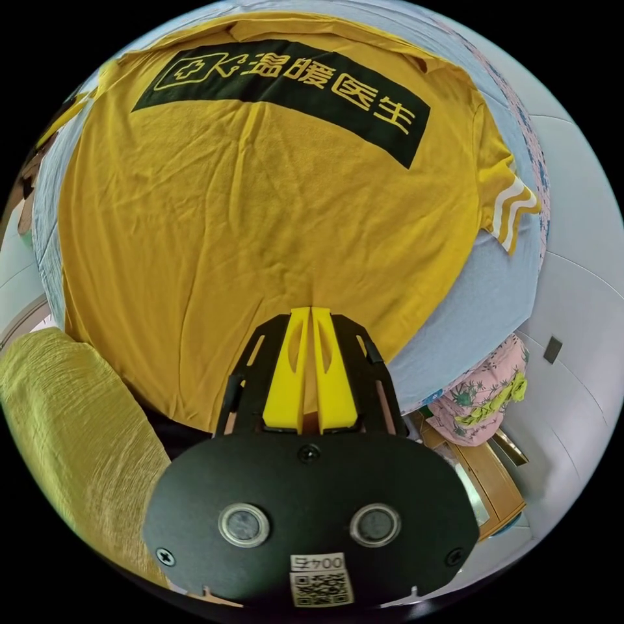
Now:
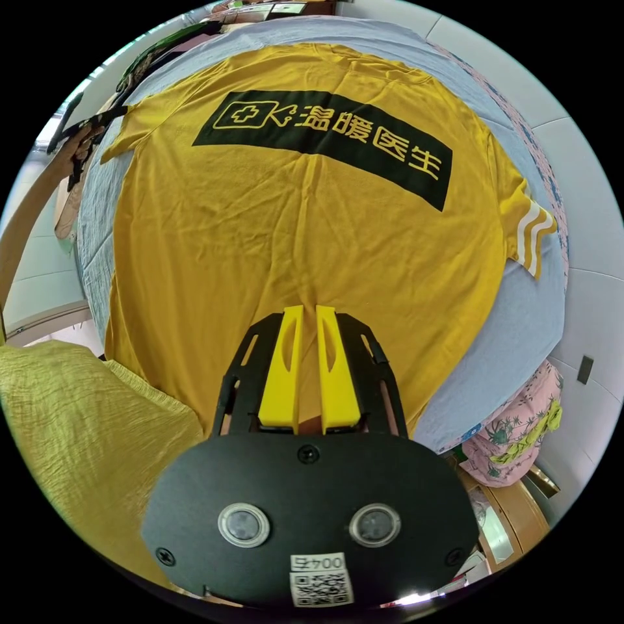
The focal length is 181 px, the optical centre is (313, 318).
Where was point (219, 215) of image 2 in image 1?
[151, 181]
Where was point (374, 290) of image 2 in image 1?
[321, 253]
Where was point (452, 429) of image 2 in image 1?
[412, 394]
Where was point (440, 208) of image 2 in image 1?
[406, 165]
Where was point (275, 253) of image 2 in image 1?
[209, 216]
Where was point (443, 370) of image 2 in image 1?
[399, 339]
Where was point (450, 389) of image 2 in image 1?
[407, 356]
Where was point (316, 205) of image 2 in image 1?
[254, 158]
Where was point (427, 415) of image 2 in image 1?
hidden
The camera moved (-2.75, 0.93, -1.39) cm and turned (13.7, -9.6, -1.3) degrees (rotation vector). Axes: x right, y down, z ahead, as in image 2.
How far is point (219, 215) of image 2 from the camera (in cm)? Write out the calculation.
Match in image 1: (151, 181)
Lens distortion: too large to triangulate
Depth by eye ~ 16.5 cm
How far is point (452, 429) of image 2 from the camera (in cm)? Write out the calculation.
Match in image 1: (412, 394)
Lens distortion: too large to triangulate
Depth by eye ~ 24.9 cm
